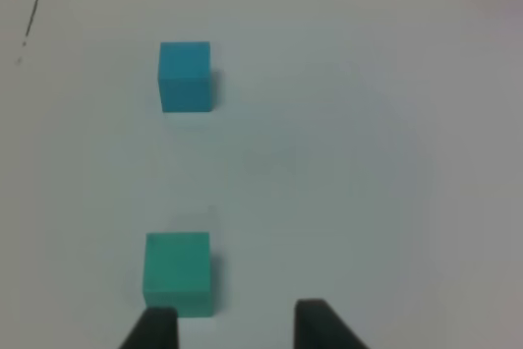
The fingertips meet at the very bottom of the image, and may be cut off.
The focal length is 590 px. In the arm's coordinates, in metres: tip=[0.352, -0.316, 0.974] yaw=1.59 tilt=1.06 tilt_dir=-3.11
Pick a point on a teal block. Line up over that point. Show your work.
Teal block: pixel (177, 273)
Spot straight below the gripper: below the picture
Error right in the picture ≈ -0.027 m
Error up in the picture ≈ 0.128 m
Picture right, in the arm's axes = (cos(yaw), sin(yaw)) = (cos(1.59), sin(1.59)) = (-0.019, 1.000)
Picture up, in the arm's axes = (-sin(yaw), cos(yaw)) = (-1.000, -0.019)
Move = error right × picture right + error up × picture up = -0.027 × (-0.019, 1.000) + 0.128 × (-1.000, -0.019) = (-0.127, -0.029) m
New position = tip + move = (0.352, -0.316) + (-0.127, -0.029) = (0.225, -0.345) m
Length of the move = √((-0.127)² + (-0.029)²) = 0.130 m
Lined up already (within 0.02 m)? 0.130 ≥ 0.02, so no
